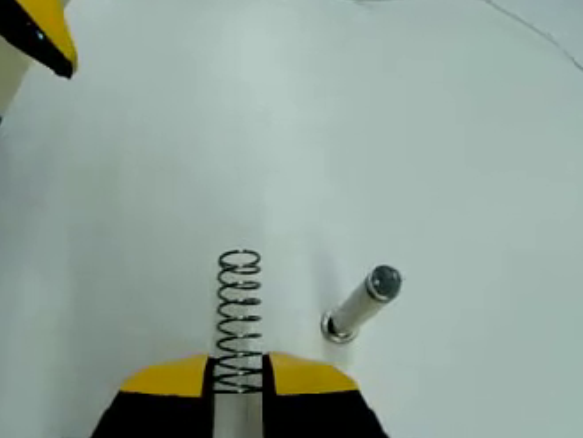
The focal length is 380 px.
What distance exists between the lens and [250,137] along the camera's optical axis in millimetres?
210

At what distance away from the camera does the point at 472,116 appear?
0.812ft

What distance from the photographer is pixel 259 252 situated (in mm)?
176

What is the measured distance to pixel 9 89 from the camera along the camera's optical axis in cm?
122.6

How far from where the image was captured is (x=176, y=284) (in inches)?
6.39

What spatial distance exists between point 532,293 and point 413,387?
94 millimetres

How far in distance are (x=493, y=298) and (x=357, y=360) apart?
0.278 feet

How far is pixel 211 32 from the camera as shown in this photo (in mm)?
260

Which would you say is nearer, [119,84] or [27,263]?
[27,263]

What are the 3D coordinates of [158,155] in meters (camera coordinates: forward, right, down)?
(0.196, -0.074, -0.035)

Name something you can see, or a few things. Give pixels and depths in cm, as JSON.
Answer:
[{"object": "pin", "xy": [364, 304], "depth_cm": 12.0}, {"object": "spring", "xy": [238, 316], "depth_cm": 15.9}]

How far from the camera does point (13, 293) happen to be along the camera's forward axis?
0.472 ft

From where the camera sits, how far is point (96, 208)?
0.174m

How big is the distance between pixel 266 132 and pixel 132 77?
0.105m

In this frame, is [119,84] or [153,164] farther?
[119,84]

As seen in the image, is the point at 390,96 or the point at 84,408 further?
the point at 390,96

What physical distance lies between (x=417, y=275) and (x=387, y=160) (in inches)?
2.82

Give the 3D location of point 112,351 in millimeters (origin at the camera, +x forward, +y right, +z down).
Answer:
(142, -75, 60)
